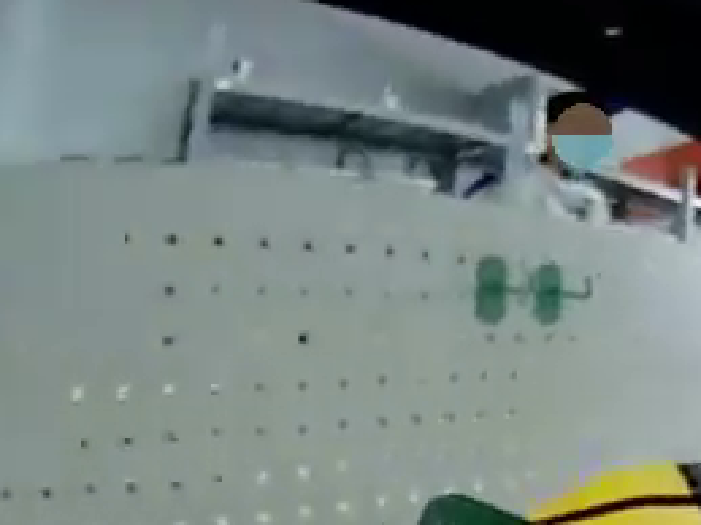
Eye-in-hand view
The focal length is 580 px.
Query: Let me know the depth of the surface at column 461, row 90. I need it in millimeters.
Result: 3279
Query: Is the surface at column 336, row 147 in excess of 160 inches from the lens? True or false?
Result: false
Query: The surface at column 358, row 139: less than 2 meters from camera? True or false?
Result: false
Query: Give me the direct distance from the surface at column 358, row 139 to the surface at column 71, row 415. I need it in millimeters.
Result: 2767
